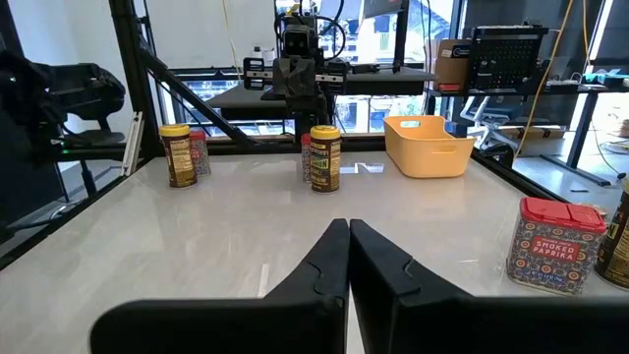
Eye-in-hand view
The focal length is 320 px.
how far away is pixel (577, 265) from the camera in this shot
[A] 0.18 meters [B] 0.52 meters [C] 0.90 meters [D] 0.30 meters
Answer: D
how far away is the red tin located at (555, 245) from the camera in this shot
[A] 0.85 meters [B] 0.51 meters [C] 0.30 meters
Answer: C
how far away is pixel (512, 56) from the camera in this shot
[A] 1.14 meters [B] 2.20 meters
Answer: B
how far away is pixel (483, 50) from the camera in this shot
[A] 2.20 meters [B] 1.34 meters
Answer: A
